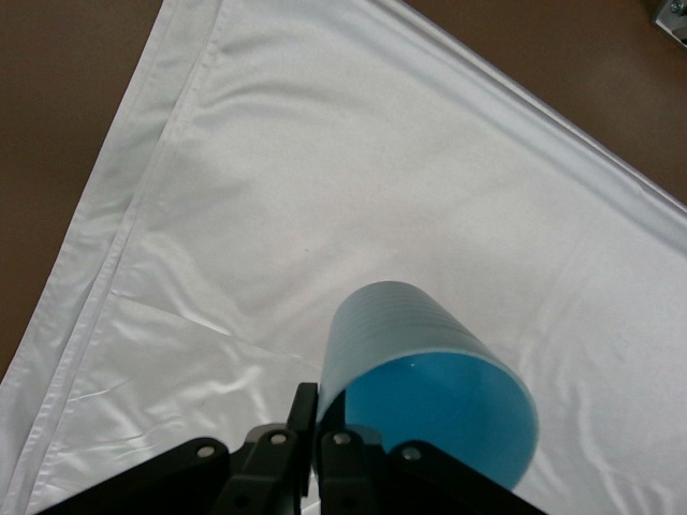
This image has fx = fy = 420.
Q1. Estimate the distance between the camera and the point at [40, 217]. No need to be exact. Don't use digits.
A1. Thirty-nine centimetres

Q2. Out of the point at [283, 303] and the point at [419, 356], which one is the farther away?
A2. The point at [283, 303]

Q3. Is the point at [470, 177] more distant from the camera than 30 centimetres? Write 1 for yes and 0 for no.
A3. 1

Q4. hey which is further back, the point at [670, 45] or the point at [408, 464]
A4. The point at [670, 45]

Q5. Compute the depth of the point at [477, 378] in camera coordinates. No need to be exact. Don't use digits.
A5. Nineteen centimetres

